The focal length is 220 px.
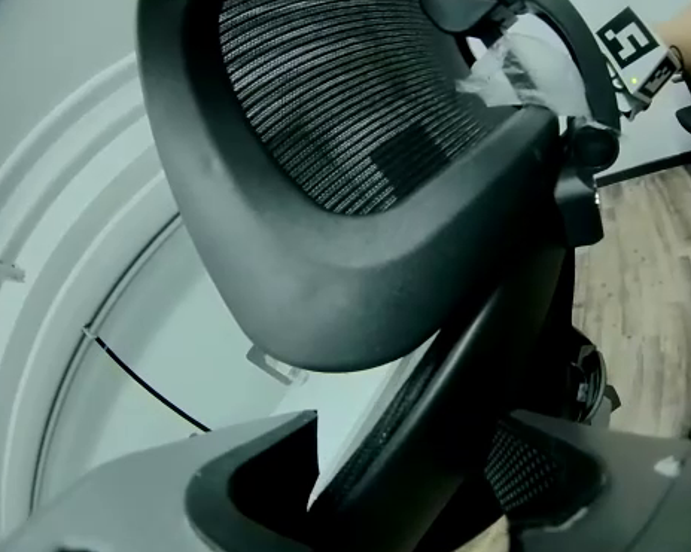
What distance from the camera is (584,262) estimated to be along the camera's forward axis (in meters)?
0.866

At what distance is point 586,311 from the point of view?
0.707 meters

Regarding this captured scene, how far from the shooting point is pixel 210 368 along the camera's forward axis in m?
1.056

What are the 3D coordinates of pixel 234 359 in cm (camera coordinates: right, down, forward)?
(-59.6, 42.1, 110.7)

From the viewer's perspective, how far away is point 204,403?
1.005m

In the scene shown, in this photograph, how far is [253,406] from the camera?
1.089 meters

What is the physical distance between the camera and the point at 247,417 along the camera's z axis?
106.2 centimetres

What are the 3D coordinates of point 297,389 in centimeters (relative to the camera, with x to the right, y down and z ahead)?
(-21.8, 47.2, 88.7)

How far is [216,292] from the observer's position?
3.745 ft

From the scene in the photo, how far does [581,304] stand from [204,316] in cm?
194.2

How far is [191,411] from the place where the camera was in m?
0.971

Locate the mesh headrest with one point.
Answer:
(340, 149)
